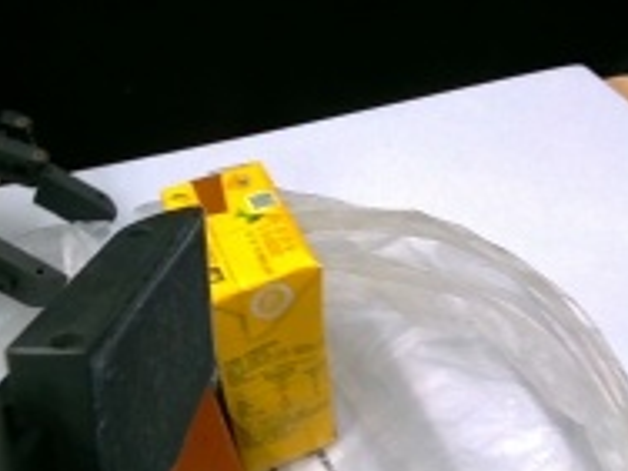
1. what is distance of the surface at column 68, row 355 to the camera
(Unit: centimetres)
~6.5 centimetres
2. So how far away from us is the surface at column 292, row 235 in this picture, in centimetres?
~25.0 centimetres
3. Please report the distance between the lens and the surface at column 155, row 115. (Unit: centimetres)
~129.7 centimetres
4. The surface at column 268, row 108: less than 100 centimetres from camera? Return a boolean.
False
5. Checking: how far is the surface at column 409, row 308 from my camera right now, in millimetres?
~316 millimetres
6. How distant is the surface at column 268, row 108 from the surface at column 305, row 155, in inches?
~34.9 inches
